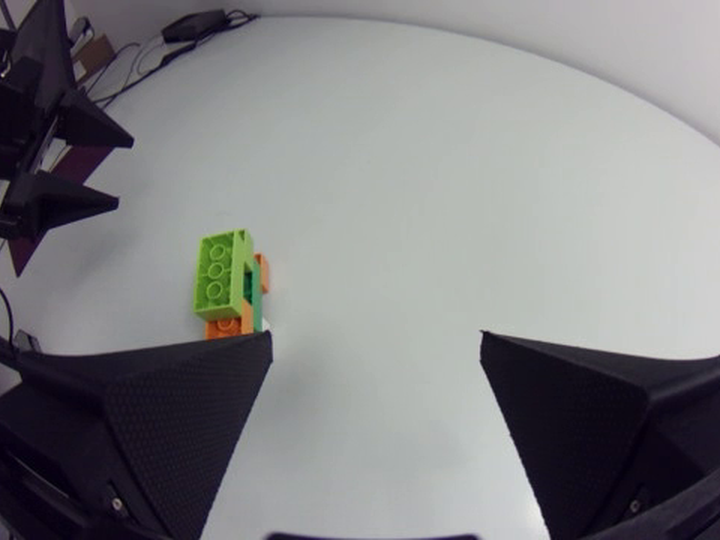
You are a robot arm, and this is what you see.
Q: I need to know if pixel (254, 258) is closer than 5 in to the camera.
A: Nope.
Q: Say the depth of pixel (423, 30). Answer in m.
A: 0.556 m.
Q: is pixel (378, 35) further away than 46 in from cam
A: Nope.
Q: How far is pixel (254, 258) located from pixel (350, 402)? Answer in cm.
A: 13.7 cm.
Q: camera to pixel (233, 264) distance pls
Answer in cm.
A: 23.5 cm.
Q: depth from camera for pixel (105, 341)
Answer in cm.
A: 30.5 cm.
